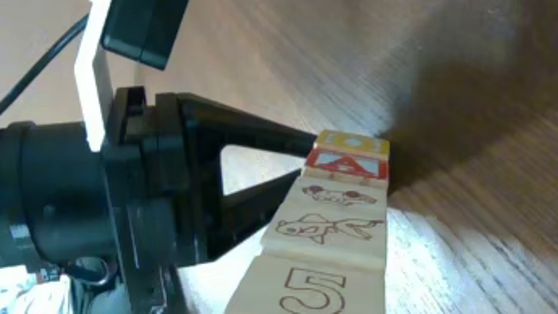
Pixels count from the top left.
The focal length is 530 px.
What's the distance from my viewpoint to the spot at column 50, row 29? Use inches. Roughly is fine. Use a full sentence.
The spot at column 50, row 29 is at a depth of 30 inches.

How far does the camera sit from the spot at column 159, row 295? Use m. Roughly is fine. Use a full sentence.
The camera sees the spot at column 159, row 295 at a depth of 0.20 meters.

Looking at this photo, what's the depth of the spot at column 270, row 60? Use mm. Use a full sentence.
In camera coordinates, the spot at column 270, row 60 has a depth of 353 millimeters.

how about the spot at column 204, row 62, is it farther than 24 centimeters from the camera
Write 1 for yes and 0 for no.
1

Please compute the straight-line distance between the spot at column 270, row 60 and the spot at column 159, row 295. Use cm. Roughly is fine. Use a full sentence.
The spot at column 270, row 60 and the spot at column 159, row 295 sit about 20 centimeters from each other.

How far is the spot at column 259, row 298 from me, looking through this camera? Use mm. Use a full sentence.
From the viewpoint of this photo, the spot at column 259, row 298 is 105 millimeters away.

